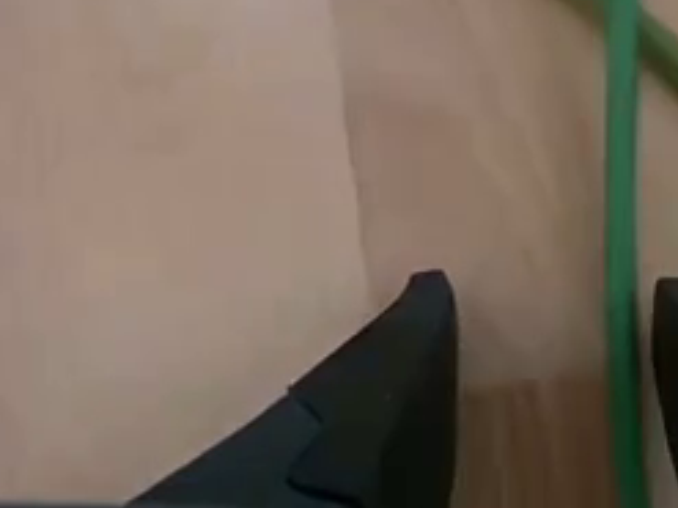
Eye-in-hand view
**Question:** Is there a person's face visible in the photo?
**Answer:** No, there is no face in the photo.

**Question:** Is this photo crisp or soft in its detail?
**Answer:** The photo is soft and a little blurry, with little fine detail.

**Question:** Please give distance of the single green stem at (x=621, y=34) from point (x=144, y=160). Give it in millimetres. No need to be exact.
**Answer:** 61 mm

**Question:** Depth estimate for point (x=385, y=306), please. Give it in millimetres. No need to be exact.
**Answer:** 107 mm

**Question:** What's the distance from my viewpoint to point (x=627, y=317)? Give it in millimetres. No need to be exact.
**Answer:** 103 mm

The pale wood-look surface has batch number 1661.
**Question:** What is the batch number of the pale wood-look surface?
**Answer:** Its batch number is 1661.

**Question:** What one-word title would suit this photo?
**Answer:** Gripper

